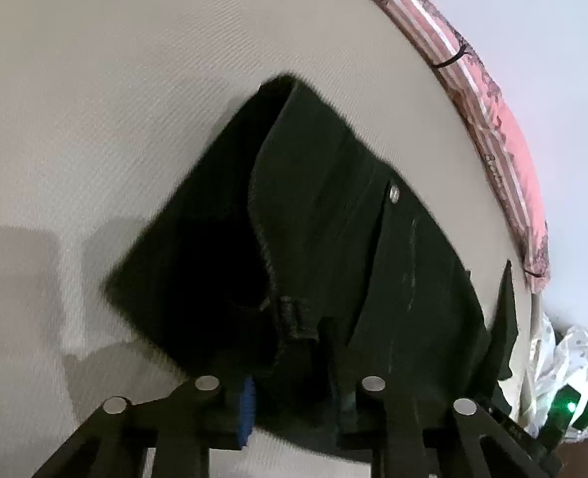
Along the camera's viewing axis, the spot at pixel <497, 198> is 50.8 centimetres out.
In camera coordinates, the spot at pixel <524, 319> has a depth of 63.1 centimetres.
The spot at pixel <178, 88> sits 16.7 centimetres from the camera.
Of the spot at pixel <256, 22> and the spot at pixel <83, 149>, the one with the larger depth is the spot at pixel <256, 22>.
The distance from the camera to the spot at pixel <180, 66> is 16.9 centimetres.
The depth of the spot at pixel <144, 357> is 14.0 centimetres.
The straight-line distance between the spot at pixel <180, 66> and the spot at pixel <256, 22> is 9.0 centimetres.
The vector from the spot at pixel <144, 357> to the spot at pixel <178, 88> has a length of 16.1 centimetres.
